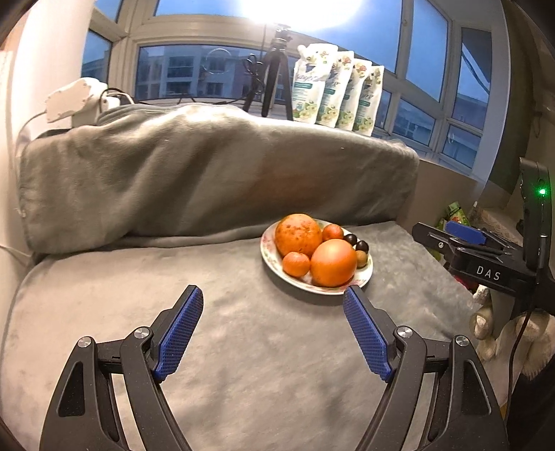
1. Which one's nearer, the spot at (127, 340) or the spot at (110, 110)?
the spot at (127, 340)
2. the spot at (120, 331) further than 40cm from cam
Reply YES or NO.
NO
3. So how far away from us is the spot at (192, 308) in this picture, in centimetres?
10.2cm
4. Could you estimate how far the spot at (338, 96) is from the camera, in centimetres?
47.2cm
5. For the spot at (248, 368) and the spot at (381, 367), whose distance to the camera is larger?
the spot at (248, 368)
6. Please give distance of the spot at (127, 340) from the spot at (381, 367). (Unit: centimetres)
10.1cm
